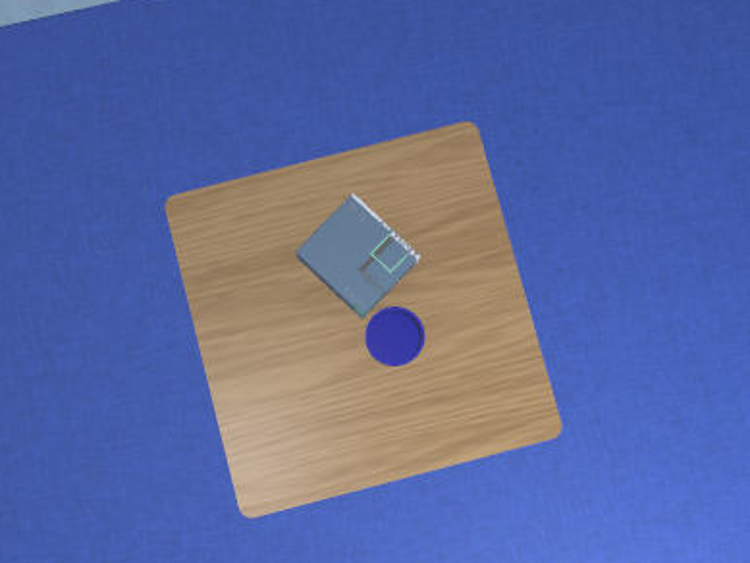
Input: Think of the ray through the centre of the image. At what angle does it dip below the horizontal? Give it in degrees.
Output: 79 deg
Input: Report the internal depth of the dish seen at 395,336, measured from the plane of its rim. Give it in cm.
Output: 1.6 cm
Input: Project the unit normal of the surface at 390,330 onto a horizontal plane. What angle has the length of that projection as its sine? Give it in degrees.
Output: 0 deg
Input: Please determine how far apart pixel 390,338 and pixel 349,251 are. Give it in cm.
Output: 8.6 cm
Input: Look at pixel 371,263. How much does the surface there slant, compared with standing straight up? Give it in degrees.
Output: 90 deg
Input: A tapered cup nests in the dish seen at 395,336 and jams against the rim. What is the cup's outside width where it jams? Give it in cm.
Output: 4.8 cm
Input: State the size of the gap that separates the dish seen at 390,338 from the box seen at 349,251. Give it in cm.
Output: 0.6 cm
